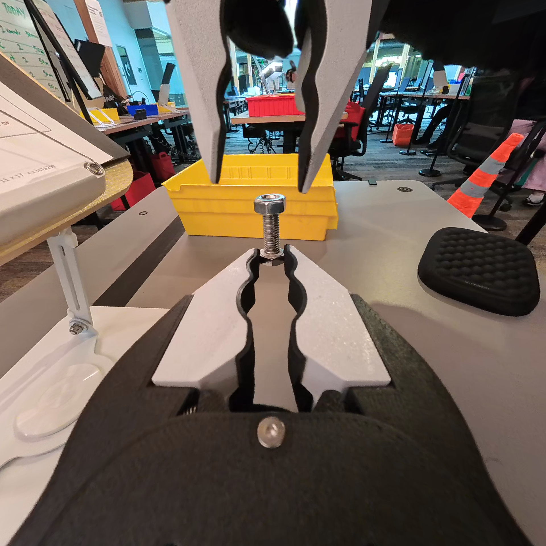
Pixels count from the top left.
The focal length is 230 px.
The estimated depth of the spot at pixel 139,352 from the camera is 7.1 cm.
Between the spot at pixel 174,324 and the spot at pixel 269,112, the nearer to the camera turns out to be the spot at pixel 174,324.
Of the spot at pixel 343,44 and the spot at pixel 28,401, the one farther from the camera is the spot at pixel 28,401.
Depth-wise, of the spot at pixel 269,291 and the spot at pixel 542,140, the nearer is the spot at pixel 269,291.
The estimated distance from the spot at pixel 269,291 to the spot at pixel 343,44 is 25.4 cm.
